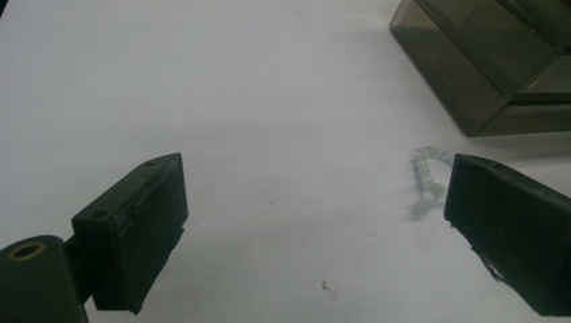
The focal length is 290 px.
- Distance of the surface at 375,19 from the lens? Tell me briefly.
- Looks like 11.1 inches.
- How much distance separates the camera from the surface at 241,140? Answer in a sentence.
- I'd estimate 6.4 inches.
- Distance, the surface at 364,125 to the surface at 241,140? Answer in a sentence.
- It comes to 3.2 inches.
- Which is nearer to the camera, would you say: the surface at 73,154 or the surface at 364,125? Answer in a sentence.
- The surface at 73,154 is in front.
